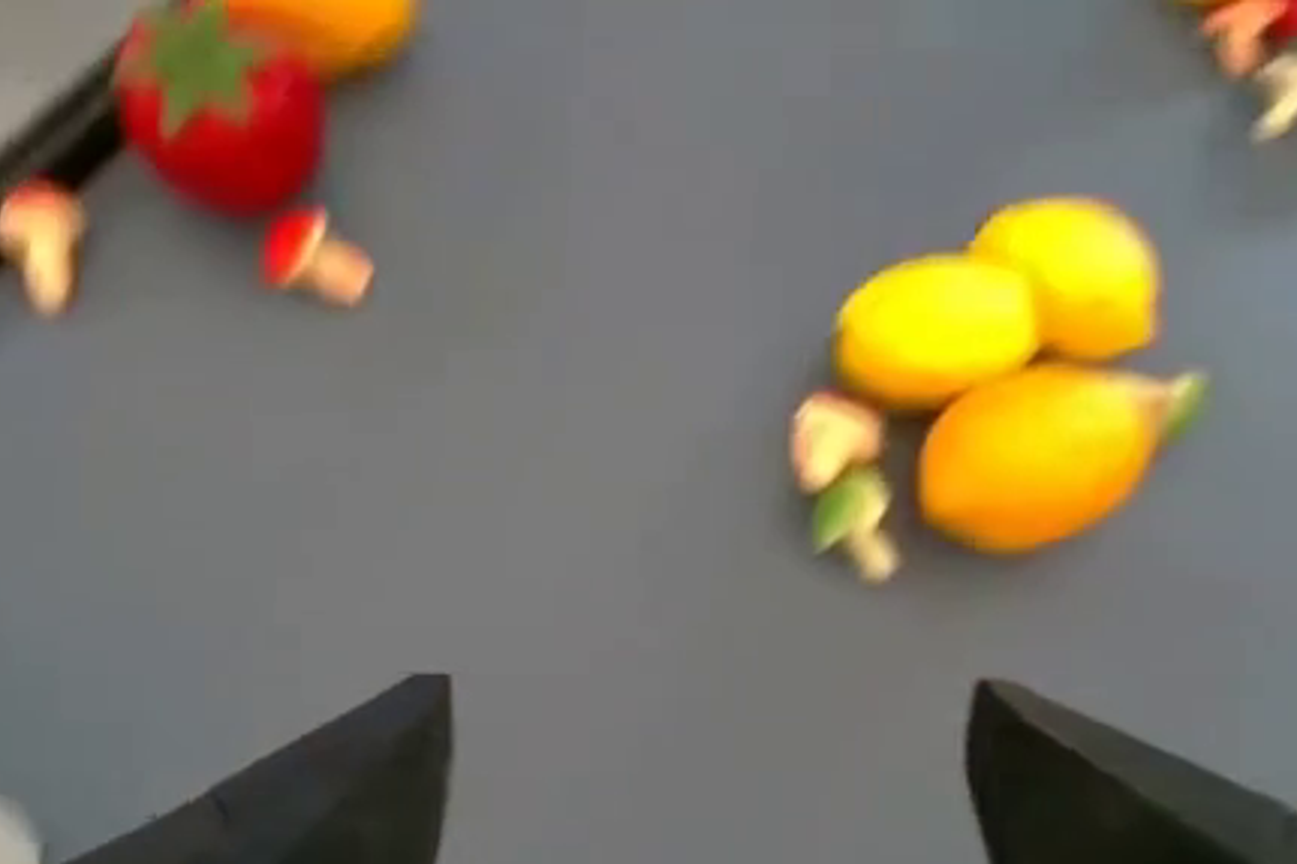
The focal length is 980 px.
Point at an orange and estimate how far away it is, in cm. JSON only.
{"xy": [1042, 447], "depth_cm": 30.5}
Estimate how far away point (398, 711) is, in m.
0.10
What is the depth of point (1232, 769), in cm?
32.6
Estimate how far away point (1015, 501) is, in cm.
30.5
